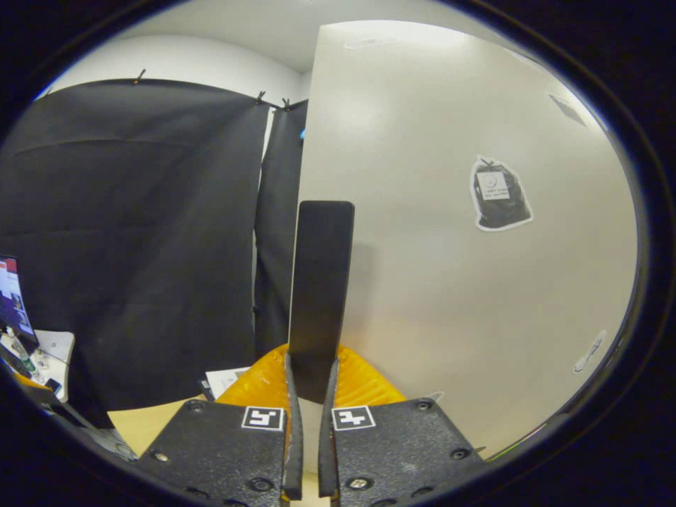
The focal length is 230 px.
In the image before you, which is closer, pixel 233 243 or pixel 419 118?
pixel 419 118

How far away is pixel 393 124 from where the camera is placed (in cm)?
13.7

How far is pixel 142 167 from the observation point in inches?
25.94

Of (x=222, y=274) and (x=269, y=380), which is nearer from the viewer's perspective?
(x=269, y=380)

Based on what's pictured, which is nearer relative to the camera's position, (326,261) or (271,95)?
(326,261)

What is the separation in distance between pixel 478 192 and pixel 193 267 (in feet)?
2.959

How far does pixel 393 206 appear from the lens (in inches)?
5.47

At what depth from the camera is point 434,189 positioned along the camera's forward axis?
0.418 ft

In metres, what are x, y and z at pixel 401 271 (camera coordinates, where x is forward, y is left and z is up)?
(0.136, -0.039, -0.012)

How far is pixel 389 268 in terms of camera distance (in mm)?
140

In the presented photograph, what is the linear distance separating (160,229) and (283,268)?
1.785 feet

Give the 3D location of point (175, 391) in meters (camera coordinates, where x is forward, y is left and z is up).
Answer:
(0.638, 0.704, -0.713)

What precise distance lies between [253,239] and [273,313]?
38.3 centimetres

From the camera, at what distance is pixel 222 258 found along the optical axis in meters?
0.843

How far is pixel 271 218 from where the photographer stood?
94.6 centimetres

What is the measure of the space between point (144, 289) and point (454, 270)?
96.9 centimetres

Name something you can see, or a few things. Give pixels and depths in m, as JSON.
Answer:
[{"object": "pale cabinet door", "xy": [454, 281], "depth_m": 0.121}]

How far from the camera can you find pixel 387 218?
14.1 centimetres
